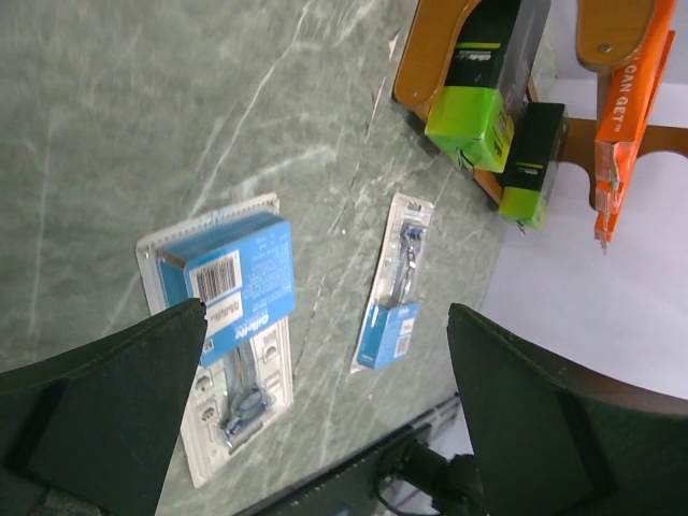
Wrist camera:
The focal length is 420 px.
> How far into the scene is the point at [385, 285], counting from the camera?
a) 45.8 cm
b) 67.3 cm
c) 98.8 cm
a) 45.8 cm
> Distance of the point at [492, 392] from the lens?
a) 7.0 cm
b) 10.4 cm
b) 10.4 cm
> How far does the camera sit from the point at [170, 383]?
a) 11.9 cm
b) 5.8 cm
a) 11.9 cm
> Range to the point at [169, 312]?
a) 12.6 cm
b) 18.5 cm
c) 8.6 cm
a) 12.6 cm
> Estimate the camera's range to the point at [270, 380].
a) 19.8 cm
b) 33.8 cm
b) 33.8 cm
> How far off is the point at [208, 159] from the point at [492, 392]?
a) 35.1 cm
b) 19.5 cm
b) 19.5 cm
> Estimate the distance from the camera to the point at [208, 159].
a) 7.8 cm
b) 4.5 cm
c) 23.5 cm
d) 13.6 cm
c) 23.5 cm
